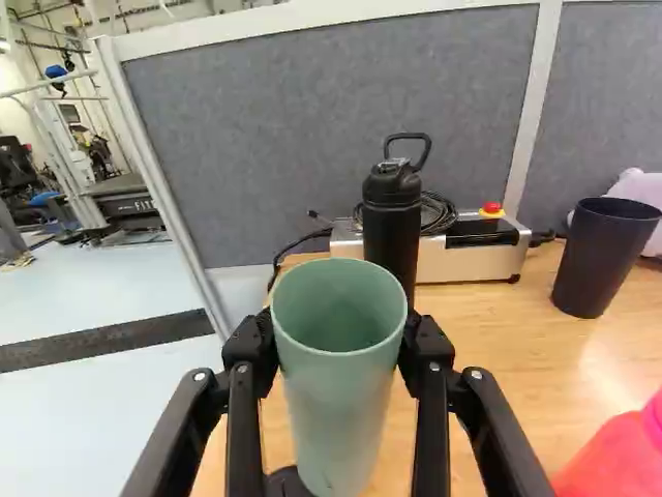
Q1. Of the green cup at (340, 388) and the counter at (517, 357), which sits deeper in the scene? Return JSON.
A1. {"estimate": "counter"}

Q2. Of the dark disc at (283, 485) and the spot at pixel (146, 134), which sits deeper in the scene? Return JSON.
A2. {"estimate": "spot at pixel (146, 134)"}

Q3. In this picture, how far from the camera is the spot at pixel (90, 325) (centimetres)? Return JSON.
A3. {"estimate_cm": 154.5}

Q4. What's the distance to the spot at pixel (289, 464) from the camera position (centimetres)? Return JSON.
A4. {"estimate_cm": 25.1}

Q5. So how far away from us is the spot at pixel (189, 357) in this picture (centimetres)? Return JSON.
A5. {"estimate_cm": 125.4}

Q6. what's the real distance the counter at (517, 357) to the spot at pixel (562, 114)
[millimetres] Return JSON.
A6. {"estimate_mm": 522}

